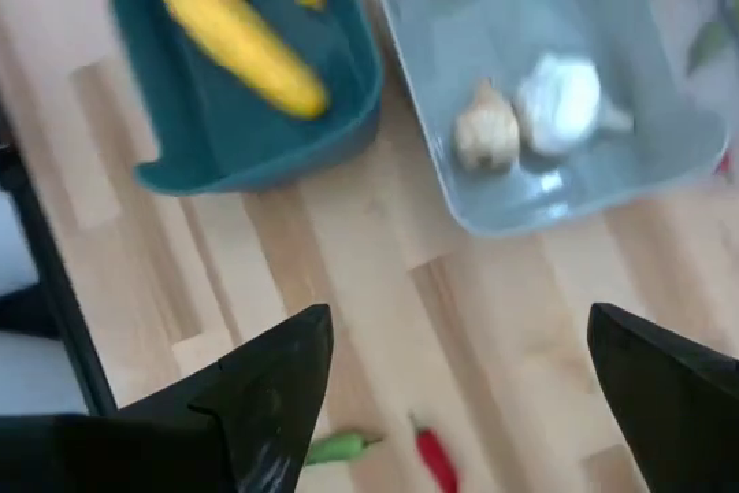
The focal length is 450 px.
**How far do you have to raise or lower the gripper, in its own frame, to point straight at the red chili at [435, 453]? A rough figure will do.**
down: 7 inches

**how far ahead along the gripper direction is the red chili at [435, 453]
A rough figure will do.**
approximately 5 inches

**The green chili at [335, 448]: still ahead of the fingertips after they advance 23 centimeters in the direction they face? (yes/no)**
no

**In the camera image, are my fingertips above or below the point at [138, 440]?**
above

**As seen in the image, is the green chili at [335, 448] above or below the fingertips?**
below

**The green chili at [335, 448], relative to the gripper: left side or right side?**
left

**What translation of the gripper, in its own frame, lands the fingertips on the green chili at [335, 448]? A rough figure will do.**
left: 3 inches / down: 7 inches / forward: 5 inches

